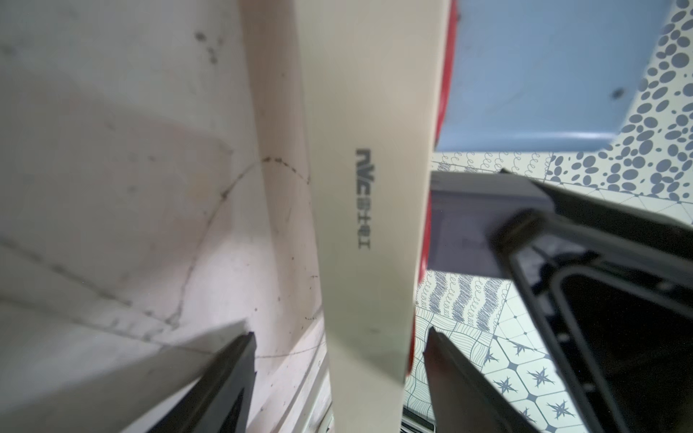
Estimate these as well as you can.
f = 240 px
For alignment with the beige power strip at <371, 47>, how should the TCP move across and up or down in its own frame? [inches] Roughly is fine. 0 right; 4 up
